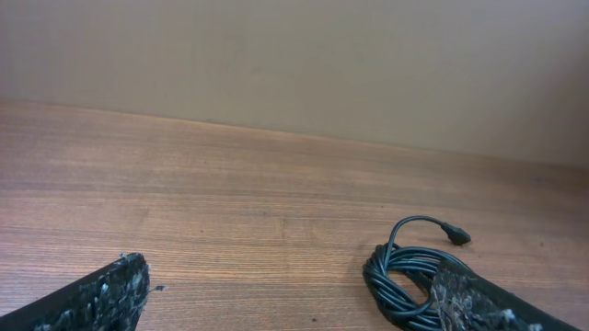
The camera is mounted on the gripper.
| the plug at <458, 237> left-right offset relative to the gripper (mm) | 221 right |
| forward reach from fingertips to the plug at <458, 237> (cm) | 24.7 |
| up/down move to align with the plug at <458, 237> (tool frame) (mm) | 191 down |
